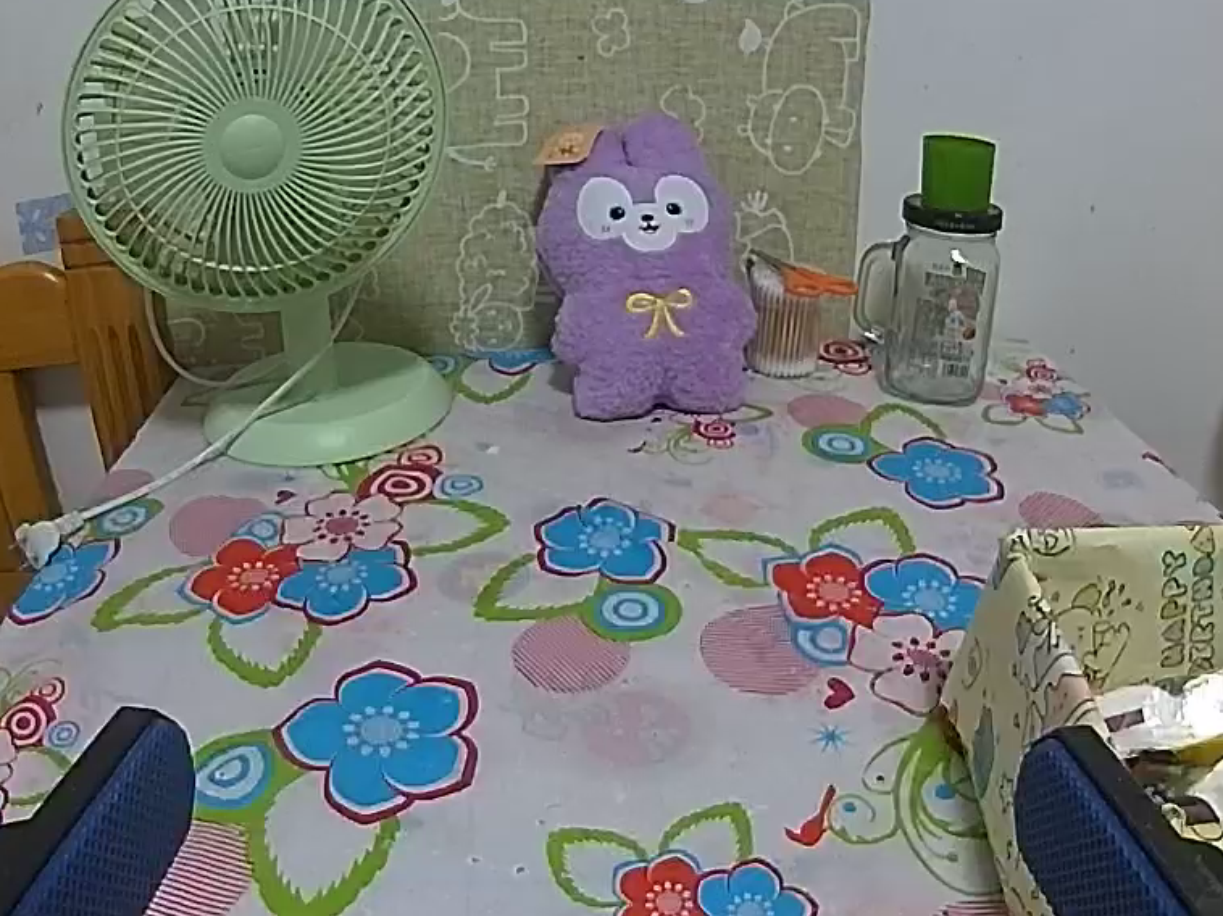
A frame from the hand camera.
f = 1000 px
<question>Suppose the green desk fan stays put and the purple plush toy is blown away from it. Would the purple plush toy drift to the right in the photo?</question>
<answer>Yes.</answer>
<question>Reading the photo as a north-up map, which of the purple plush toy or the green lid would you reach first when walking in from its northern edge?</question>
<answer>The green lid.</answer>
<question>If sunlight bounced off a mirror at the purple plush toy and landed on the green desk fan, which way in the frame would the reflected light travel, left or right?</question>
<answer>Left.</answer>
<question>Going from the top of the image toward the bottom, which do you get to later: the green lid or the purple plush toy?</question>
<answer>The purple plush toy.</answer>
